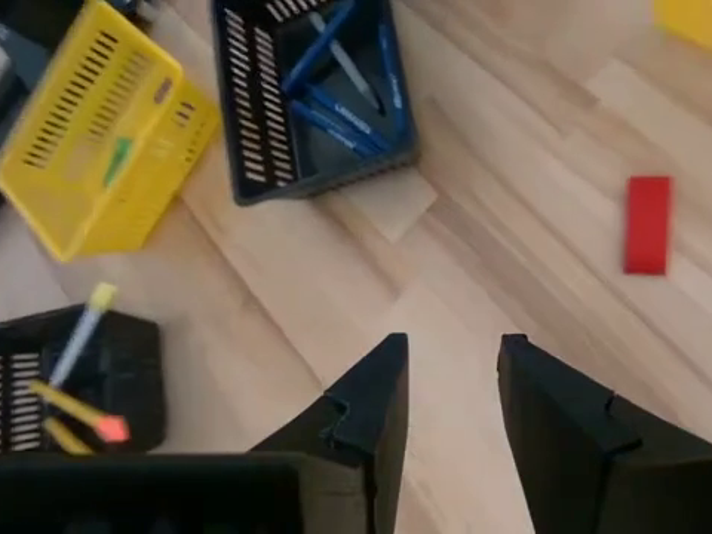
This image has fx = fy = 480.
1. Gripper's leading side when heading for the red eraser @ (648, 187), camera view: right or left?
right
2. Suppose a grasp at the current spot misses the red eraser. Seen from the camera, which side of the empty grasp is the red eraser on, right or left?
right
